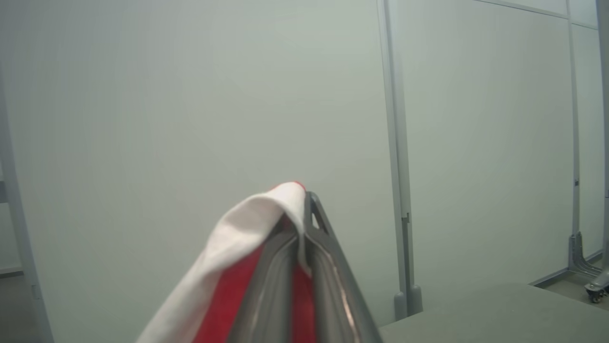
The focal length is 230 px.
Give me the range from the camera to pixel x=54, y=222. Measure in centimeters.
43 cm or so.

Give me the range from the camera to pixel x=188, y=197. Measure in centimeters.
52 cm or so.

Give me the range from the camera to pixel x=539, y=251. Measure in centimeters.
86 cm or so.

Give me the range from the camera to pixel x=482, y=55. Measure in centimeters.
72 cm or so.

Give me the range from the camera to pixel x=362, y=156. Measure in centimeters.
65 cm or so.

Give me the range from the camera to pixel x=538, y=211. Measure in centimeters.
84 cm or so.

